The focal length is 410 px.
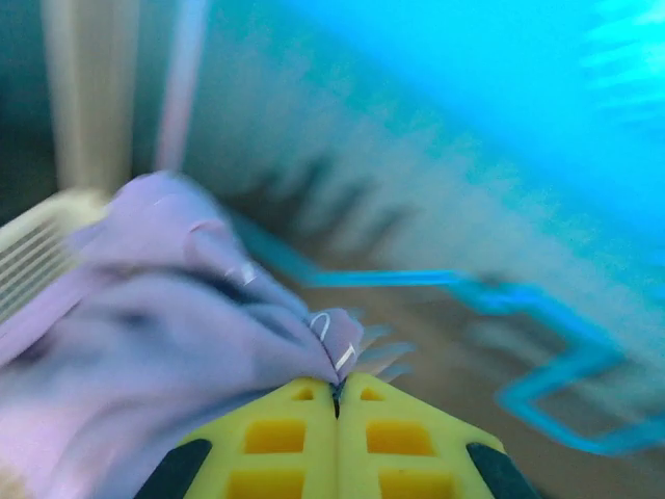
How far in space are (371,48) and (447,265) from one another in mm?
205

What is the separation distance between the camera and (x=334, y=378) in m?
0.09

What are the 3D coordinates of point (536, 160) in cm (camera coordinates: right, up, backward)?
(15.4, 6.7, -30.3)

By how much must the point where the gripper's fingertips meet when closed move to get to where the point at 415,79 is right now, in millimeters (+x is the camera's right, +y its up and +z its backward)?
(61, 161, -209)

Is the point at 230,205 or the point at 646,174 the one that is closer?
the point at 646,174

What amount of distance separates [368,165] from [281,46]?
0.397 feet

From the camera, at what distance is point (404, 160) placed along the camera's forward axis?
34.3cm

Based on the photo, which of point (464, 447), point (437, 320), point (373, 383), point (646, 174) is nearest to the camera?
point (464, 447)

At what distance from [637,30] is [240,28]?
27.6cm

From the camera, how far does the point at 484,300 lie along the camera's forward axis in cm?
39.8

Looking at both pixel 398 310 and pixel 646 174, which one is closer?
pixel 646 174

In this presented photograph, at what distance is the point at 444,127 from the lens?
0.32 m

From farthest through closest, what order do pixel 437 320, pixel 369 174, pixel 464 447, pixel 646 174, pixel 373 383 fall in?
pixel 437 320 > pixel 369 174 > pixel 646 174 > pixel 373 383 > pixel 464 447

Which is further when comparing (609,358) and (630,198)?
(609,358)

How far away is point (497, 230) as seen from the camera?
13.76 inches

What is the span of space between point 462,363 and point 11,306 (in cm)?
50.3

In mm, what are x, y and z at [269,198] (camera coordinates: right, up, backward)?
(-66, 53, -423)

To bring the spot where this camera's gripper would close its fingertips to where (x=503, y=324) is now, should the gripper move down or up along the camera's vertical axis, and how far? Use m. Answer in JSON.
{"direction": "down", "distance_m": 0.042}

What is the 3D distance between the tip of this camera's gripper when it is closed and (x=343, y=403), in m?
0.02

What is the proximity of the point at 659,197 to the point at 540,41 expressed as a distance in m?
0.14

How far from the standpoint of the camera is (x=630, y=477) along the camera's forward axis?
18.46 inches

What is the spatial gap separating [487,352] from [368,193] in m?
0.22

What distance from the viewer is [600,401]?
1.374ft

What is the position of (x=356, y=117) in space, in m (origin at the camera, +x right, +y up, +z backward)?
(0.020, 0.109, -0.337)

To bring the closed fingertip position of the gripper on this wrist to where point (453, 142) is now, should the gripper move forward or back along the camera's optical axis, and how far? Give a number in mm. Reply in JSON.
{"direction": "forward", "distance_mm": 226}

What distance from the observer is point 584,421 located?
0.44 metres

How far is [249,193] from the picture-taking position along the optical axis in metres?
0.43
